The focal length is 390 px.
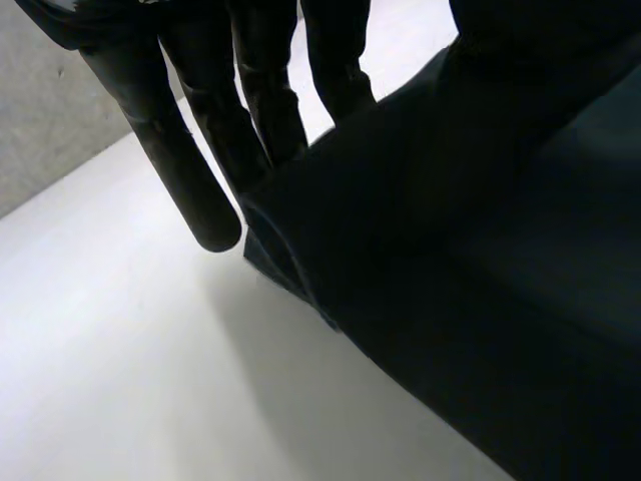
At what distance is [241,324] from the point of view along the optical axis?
180 mm

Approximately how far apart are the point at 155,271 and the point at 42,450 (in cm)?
10.5

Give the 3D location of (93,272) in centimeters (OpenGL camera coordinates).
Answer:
(-16.2, -2.0, -27.9)

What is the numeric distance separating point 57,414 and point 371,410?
0.515 ft

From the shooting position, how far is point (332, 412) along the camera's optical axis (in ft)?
0.436

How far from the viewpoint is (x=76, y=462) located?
16.1 centimetres

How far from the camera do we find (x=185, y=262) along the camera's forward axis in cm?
23.7

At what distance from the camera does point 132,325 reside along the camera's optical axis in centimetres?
21.3

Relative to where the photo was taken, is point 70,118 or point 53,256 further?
point 70,118

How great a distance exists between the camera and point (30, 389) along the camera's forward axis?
0.687 ft

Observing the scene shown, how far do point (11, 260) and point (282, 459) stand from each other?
0.376 m

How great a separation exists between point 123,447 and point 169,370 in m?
0.034

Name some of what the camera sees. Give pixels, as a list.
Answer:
- shorts (451, 261)

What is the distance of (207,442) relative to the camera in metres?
0.144

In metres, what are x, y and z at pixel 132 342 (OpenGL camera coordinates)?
(-0.098, -0.051, -0.203)

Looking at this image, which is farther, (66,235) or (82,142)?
(82,142)

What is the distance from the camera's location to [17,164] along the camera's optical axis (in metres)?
0.487

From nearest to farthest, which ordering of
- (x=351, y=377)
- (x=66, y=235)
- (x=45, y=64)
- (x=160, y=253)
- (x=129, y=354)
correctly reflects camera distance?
(x=351, y=377)
(x=129, y=354)
(x=160, y=253)
(x=66, y=235)
(x=45, y=64)
